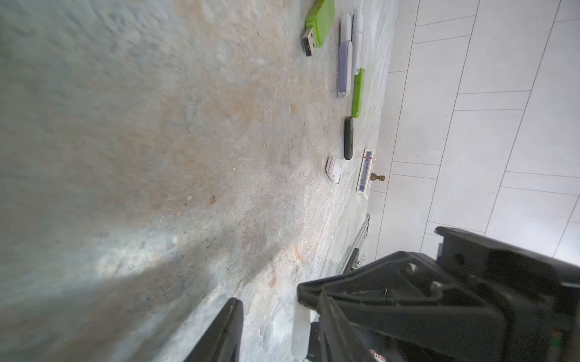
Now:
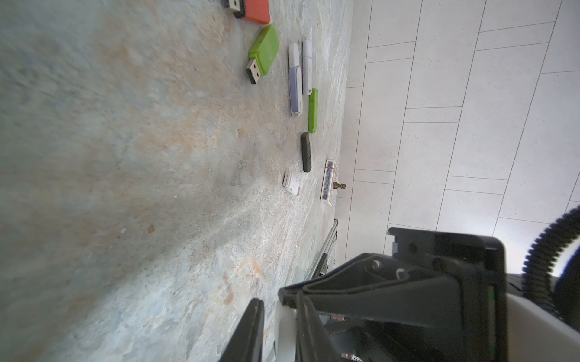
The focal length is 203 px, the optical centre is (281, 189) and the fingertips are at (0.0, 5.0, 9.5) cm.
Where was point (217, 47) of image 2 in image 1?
[278, 11]
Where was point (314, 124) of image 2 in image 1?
[359, 108]
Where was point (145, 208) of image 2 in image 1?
[209, 178]
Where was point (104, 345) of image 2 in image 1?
[169, 310]
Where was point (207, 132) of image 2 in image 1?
[264, 104]
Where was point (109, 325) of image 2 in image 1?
[175, 292]
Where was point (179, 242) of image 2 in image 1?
[235, 218]
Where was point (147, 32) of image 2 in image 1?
out of view
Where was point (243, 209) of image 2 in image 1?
[290, 191]
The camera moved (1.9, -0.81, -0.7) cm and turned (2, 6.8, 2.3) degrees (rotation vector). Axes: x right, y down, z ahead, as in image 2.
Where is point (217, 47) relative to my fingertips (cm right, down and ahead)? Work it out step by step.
Same point in image 1: (278, 11)
Lens distortion: small
With the camera's turn undone = (278, 11) rotated by (-2, -6.8, -2.3) degrees = (247, 22)
Parallax in x = 247 - 217 = 30 px
Pixels from centre = 247 - 281 = -34 px
Depth = (focal length * move right - pixels from centre * move ahead) / parallax = (203 * 1.9 - (-34) * (-0.7)) / 30 = (385.7 - 23.8) / 30 = 361.9 / 30 = 12.1 cm
Right of the camera ≈ -3.9 cm
Down from the camera ≈ -8.0 cm
From the fingertips = (right, down, depth) - fingertips = (-3.9, -8.0, 12.1) - (0.0, 5.0, 9.5) = (-3.9, -13.0, 2.6) cm
Would closing now pinch that exact spot? no
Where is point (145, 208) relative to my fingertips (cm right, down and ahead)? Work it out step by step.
Same point in image 1: (209, 178)
Lens distortion: small
With the camera's turn undone = (209, 178) rotated by (-2, -6.8, -2.3) degrees = (180, 188)
Parallax in x = 180 - 145 = 35 px
Pixels from centre = 180 - 281 = -101 px
Depth = (focal length * move right - pixels from centre * move ahead) / parallax = (203 * 1.9 - (-101) * (-0.7)) / 35 = (385.7 - 70.7) / 35 = 315 / 35 = 9.0 cm
Right of the camera = (x - centre x) * depth / focal length = (145 - 281) * 9.0 / 203 = -6.0 cm
Down from the camera = (y - centre y) * depth / focal length = (208 - 189) * 9.0 / 203 = 0.8 cm
From the fingertips = (right, down, depth) - fingertips = (-6.0, 0.8, 9.0) - (0.0, 5.0, 9.5) = (-6.0, -4.2, -0.5) cm
Would closing now pinch that exact spot? no
